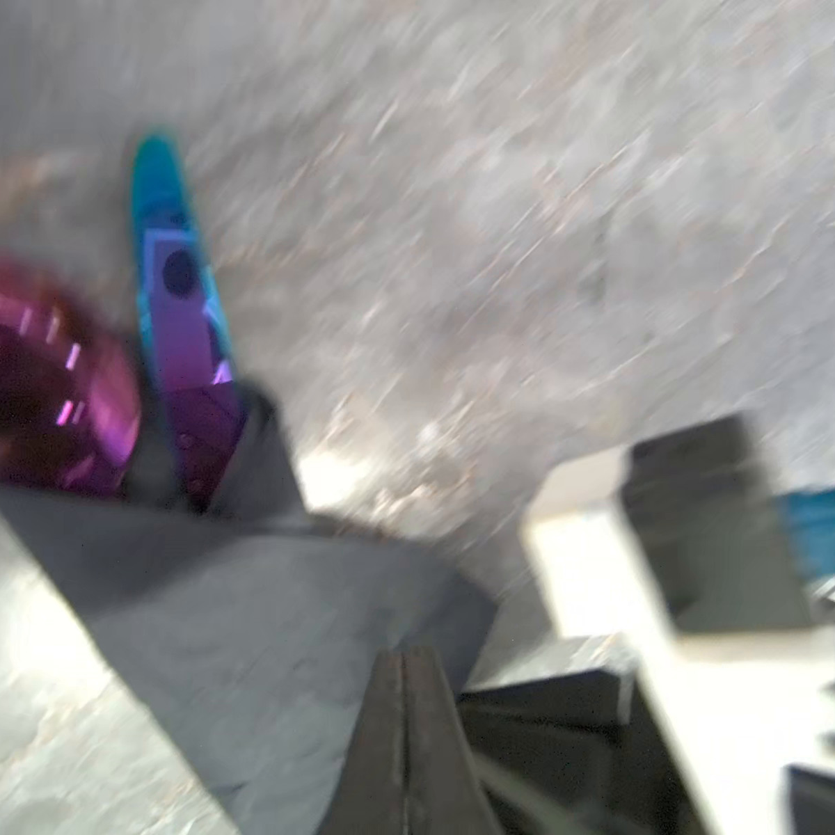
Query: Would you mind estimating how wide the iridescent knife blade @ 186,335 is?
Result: 2 centimeters
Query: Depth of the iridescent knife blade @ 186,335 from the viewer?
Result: 11 centimeters
